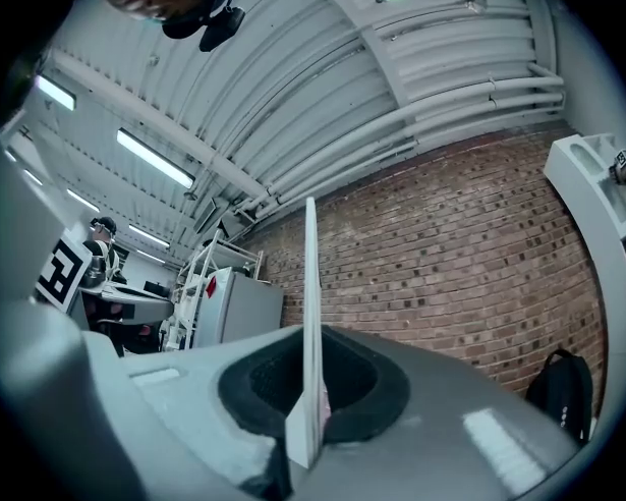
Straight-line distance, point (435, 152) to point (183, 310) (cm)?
323.3 centimetres
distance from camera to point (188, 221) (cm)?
296.7 centimetres
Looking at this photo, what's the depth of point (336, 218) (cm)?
144.9 centimetres
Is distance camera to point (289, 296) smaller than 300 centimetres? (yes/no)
yes
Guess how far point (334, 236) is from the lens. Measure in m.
1.373 metres
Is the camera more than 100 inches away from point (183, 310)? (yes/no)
no
